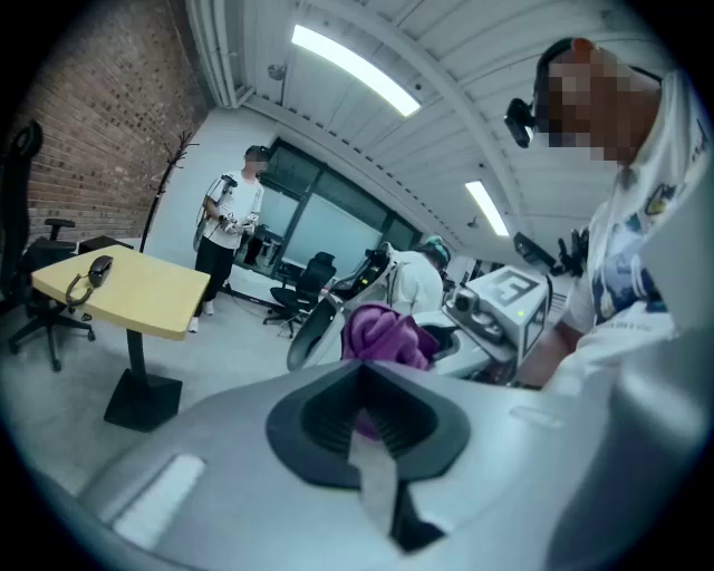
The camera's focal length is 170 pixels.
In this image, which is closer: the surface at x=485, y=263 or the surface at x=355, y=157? The surface at x=355, y=157 sits closer.
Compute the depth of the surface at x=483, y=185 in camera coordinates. 146 centimeters or so.
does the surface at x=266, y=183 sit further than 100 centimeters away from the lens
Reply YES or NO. YES
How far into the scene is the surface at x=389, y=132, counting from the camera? 167 centimeters or so.
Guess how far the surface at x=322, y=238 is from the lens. It's roughly 280 centimeters from the lens.
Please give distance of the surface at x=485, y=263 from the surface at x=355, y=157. Around 368 centimeters.
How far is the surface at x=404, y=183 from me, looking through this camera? It's about 266 centimeters away.
